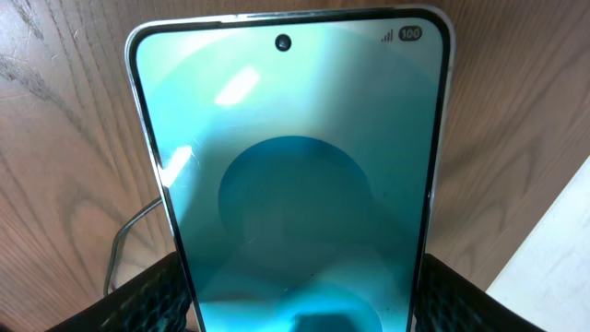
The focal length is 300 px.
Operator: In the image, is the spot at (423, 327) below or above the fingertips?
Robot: below
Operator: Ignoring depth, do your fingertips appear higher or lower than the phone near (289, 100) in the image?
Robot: lower
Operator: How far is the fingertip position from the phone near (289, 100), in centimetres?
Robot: 5.5
